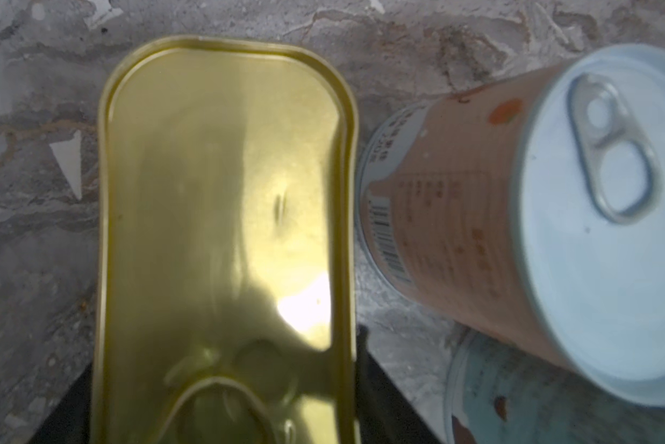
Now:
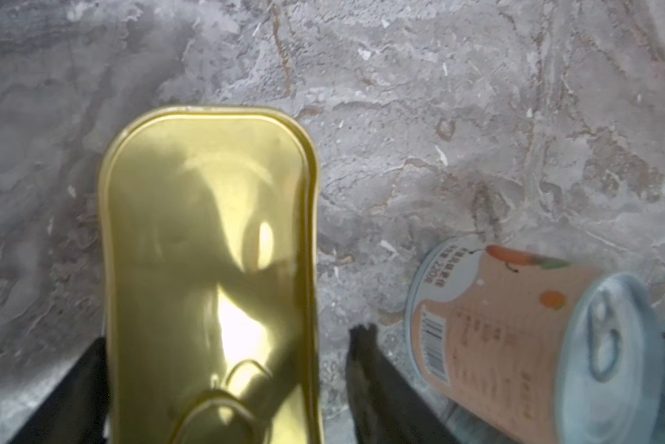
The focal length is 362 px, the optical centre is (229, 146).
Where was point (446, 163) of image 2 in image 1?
[382, 10]
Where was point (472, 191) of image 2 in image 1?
[435, 40]
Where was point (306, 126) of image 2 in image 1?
out of view
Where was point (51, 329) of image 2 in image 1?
out of view
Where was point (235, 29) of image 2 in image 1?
out of view
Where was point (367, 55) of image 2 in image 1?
out of view
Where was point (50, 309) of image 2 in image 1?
out of view
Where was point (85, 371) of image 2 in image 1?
on the gripper
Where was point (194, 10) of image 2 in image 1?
out of view
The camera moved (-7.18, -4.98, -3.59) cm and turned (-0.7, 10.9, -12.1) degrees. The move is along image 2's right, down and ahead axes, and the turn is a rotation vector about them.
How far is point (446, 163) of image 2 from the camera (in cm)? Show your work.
In image 1: (382, 10)
Lens distortion: small, but non-square pixels can throw off triangulation
Depth by eye ≈ 18.9 cm
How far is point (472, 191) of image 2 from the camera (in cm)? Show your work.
In image 1: (435, 40)
Lens distortion: small, but non-square pixels can throw off triangulation
Depth by eye ≈ 19.8 cm
